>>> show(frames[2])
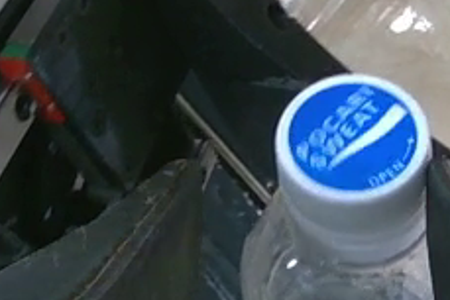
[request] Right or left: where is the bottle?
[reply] right
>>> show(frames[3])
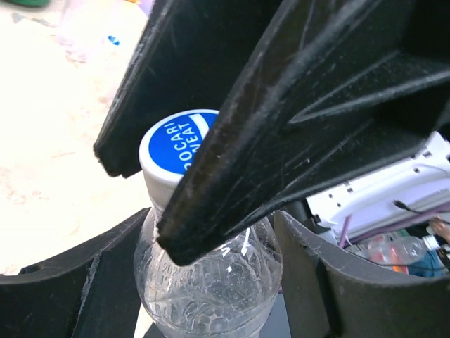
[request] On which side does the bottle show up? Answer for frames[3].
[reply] right
